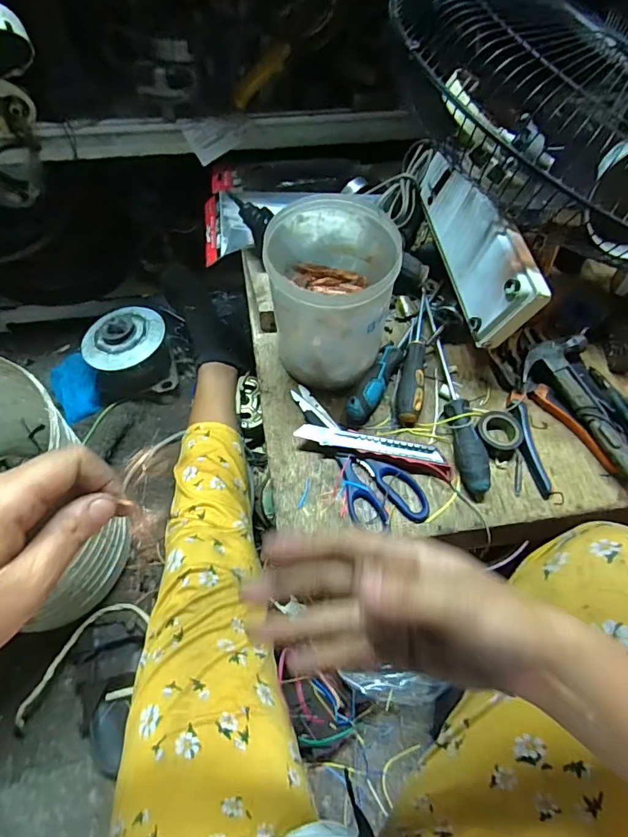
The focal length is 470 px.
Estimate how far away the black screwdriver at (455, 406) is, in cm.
57.5
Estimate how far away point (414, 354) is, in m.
0.59
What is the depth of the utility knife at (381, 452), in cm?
53.9
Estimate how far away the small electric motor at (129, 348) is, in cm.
89.2
